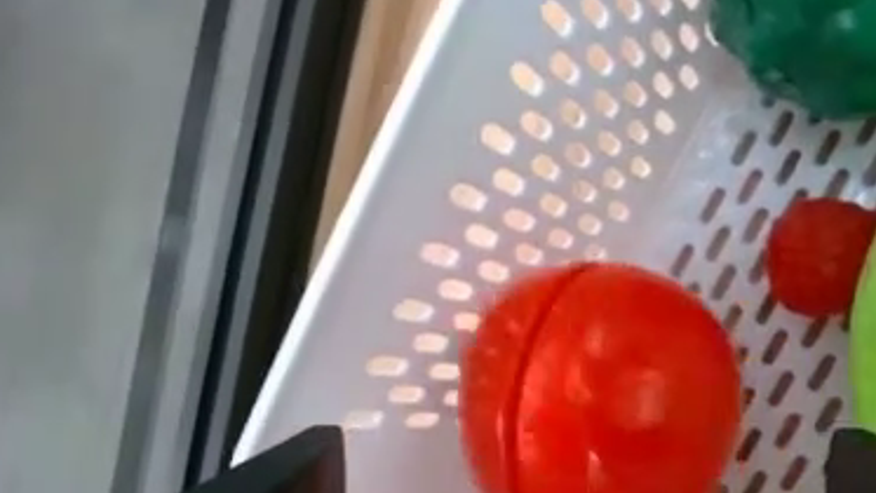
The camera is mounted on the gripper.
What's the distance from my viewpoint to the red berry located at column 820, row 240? Depth: 6.6 inches.
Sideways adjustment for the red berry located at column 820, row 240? Maybe 2.2 inches to the right.
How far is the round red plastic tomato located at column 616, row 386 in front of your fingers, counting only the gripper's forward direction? 1.6 inches or so.
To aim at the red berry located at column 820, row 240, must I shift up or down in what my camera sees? Shift up.
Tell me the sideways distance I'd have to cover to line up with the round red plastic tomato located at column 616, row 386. Probably 0.3 inches to the right.
